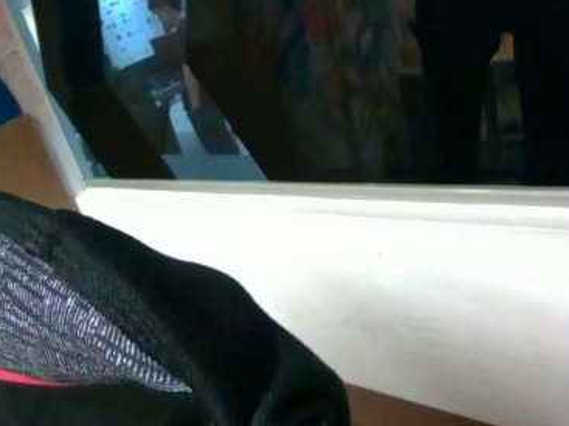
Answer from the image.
Looking through the camera, the spot at pixel [417, 72] is about 0.631 meters away.
Of the spot at pixel [219, 81] and the spot at pixel [42, 34], the one sitting further away is the spot at pixel [42, 34].
The spot at pixel [417, 301] appears at a camera distance of 0.742 meters.
Between the spot at pixel [400, 415] and the spot at pixel [0, 104], the more distant from the lens is the spot at pixel [0, 104].
The estimated depth of the spot at pixel [267, 103] from the camera is 0.765 meters.
The real-world distance between the spot at pixel [267, 103] and the spot at pixel [0, 104] is approximately 0.598 meters.
